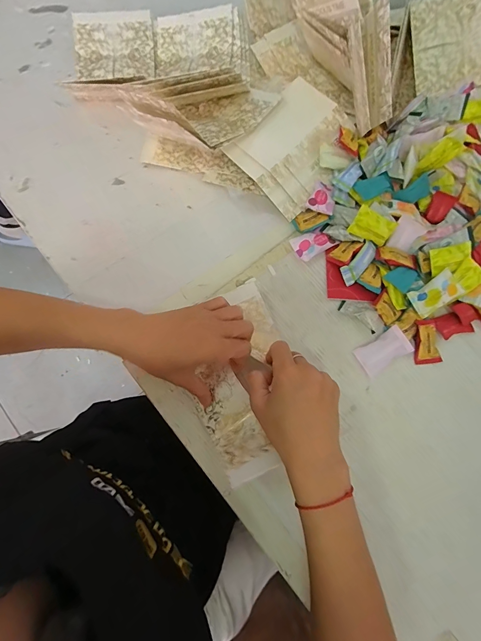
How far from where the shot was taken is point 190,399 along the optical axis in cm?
37.5

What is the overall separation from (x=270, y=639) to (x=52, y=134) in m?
1.034

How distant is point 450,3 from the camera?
1.524 feet

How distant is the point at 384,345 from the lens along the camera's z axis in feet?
1.297

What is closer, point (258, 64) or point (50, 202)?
point (50, 202)

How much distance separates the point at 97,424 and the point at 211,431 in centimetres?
24.8

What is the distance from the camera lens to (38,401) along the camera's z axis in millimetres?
1072

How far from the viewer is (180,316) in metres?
0.326

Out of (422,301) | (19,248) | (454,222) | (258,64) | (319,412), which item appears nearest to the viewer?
(319,412)

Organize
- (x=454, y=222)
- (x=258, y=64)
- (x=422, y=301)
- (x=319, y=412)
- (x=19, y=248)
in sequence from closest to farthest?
(x=319, y=412) < (x=422, y=301) < (x=454, y=222) < (x=258, y=64) < (x=19, y=248)

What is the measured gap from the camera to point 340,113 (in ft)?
1.535

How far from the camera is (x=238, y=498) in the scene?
1.135 feet

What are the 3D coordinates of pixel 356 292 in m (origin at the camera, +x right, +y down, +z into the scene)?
(0.153, -0.037, 0.421)

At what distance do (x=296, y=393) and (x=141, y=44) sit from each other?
2.040 feet

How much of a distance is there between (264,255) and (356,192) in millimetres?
154

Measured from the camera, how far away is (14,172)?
464mm

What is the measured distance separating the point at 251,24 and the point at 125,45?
213 millimetres

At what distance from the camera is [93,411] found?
21.97 inches

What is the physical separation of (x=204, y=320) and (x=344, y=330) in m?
0.190

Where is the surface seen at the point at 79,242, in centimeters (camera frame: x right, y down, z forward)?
(-21.7, -10.5, 43.1)

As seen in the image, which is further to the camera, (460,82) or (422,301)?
(460,82)

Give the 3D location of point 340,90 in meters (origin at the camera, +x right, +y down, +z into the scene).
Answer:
(0.168, -0.386, 0.536)

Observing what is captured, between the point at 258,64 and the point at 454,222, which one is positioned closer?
the point at 454,222
